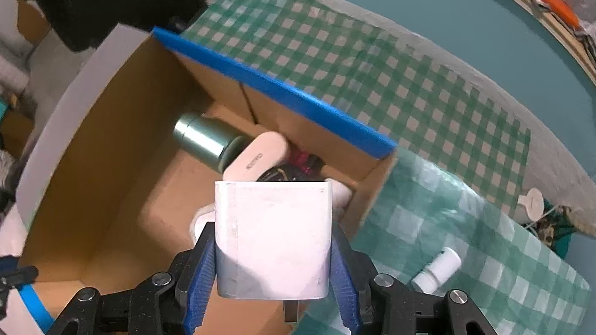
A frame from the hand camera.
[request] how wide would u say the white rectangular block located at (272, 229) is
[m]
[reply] 0.045m.
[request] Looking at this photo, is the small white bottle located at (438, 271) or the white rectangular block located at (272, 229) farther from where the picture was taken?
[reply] The small white bottle.
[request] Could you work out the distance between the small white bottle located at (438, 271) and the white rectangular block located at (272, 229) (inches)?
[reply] 7.9in.
